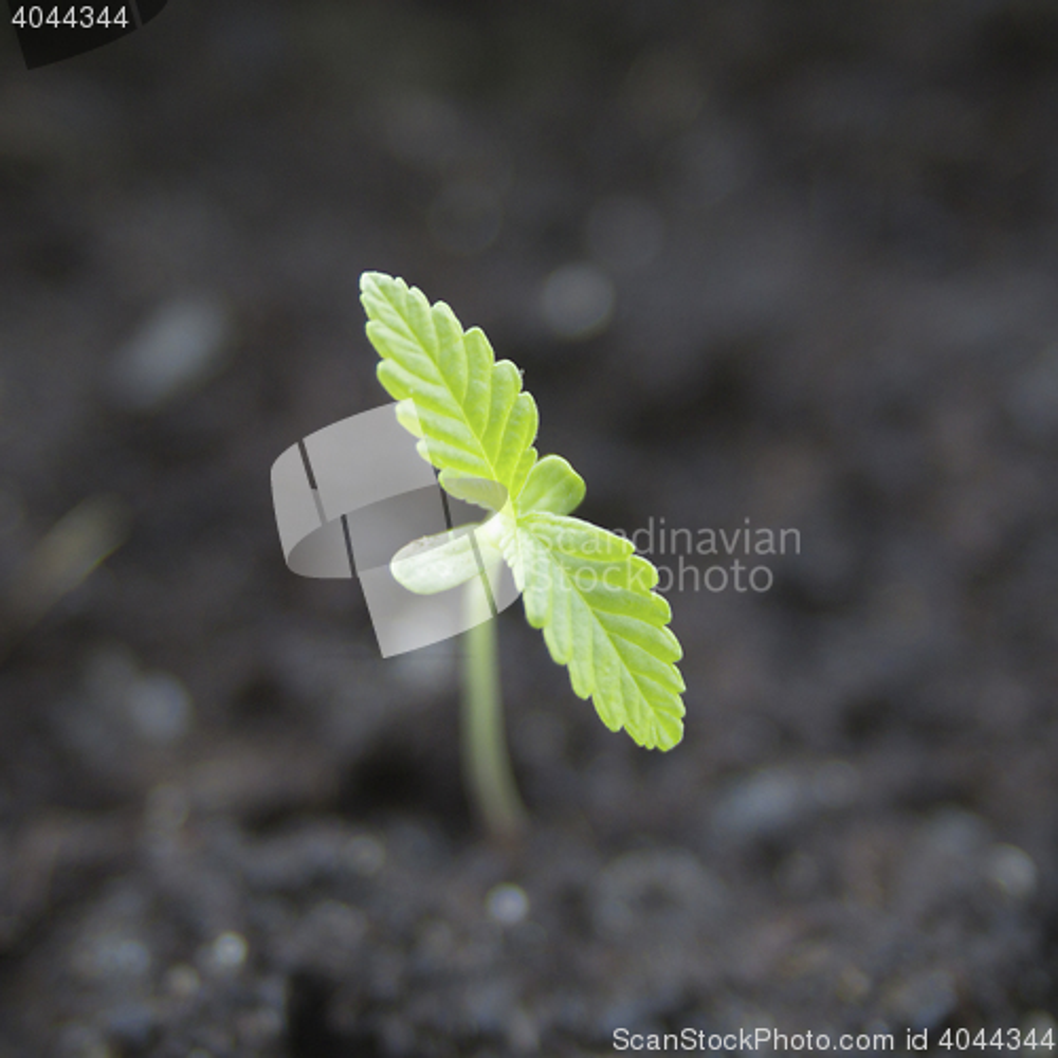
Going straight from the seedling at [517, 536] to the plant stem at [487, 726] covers 2.8 cm.
